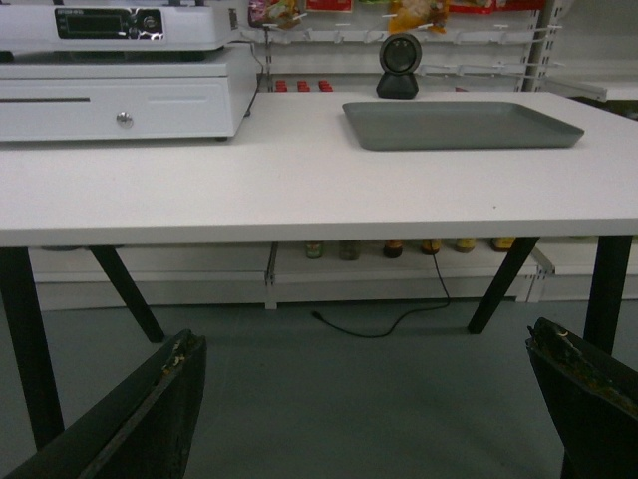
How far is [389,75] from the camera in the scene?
2.999ft

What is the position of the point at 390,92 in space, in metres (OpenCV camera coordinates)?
(0.145, -0.356, 0.920)

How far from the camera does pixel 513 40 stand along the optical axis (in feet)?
4.491

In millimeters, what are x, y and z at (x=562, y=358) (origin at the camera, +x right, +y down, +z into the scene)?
(52, 25, 88)

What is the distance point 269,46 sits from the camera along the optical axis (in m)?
1.356

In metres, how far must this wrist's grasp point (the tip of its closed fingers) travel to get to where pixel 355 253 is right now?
1.306

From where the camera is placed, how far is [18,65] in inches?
20.88

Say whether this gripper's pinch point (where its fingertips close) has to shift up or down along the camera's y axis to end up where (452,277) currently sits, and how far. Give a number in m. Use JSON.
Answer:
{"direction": "down", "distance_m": 0.082}

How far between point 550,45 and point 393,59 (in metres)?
0.849

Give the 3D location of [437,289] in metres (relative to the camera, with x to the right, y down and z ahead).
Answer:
(0.385, 0.149, 1.406)

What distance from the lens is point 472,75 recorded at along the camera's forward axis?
1434mm

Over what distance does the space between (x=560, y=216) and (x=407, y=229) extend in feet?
0.536

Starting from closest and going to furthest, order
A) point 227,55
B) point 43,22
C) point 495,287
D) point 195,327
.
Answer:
point 43,22 < point 227,55 < point 495,287 < point 195,327

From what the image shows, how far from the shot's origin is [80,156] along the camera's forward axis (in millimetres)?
560

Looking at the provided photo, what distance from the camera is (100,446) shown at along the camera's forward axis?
0.064 metres

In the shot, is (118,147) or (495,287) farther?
(495,287)

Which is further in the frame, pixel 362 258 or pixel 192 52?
pixel 362 258

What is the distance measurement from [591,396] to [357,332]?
1.287 m

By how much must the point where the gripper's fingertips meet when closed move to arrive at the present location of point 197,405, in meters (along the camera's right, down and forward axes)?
(-0.041, 0.017, -0.001)

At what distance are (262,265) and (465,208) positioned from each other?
102.2 centimetres

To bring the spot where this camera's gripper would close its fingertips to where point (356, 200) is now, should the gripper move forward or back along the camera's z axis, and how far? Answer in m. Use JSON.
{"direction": "forward", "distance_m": 0.342}

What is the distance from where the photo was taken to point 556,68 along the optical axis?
1434 mm

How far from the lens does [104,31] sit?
1.711 feet

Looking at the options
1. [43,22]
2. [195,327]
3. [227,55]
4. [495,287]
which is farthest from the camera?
[195,327]

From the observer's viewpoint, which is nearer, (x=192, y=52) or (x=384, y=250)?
(x=192, y=52)

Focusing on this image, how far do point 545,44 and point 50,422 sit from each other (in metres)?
1.767

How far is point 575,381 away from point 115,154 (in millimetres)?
617
